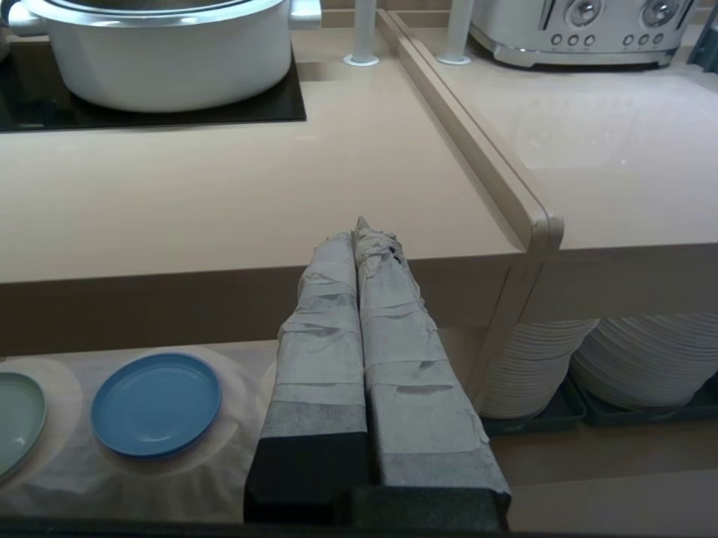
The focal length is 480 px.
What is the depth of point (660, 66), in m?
0.735
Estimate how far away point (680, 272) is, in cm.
42.8
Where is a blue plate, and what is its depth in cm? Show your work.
Position in the image: (158, 400)
Edges: (93, 405), (220, 405)
Span in the image = 220 − 93 = 127 px
Physical span ≈ 19.2 cm
Distance = focal length × physical span / span in the image = 480 × 19.2 / 127 = 72.6 cm
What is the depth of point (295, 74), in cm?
68.8
